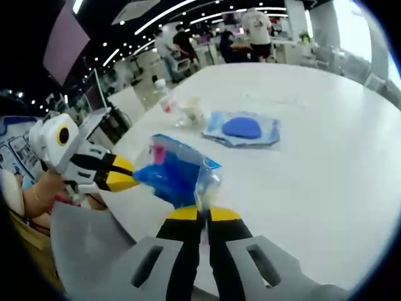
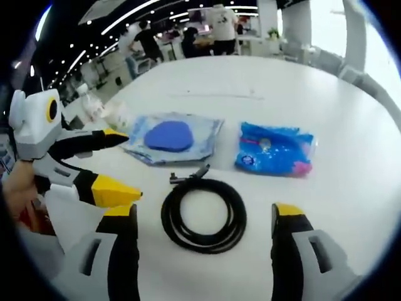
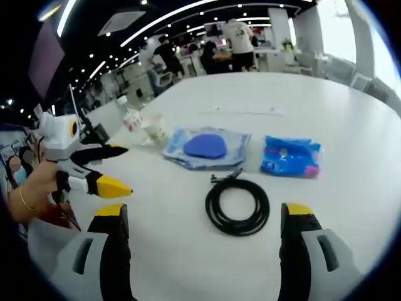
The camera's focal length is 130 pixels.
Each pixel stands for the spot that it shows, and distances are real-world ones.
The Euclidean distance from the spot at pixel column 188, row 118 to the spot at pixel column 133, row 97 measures 4.959 metres.
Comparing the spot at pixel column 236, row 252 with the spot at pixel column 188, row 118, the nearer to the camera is the spot at pixel column 236, row 252.
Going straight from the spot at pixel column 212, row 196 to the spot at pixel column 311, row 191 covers 0.189 metres.
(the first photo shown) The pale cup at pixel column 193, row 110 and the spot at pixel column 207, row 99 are 0.204 metres apart.
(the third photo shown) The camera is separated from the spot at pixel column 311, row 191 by 0.174 metres.
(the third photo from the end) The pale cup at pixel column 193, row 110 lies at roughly 0.378 metres from the camera.
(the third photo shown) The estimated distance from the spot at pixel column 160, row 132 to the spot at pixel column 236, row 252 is 0.333 metres.
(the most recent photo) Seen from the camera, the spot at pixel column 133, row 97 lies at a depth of 4.284 metres.
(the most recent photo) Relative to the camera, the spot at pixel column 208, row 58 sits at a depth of 2.005 metres.
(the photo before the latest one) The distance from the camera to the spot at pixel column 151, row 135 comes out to 0.267 metres.
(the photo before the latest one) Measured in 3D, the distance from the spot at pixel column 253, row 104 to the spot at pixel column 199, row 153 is 0.194 metres.
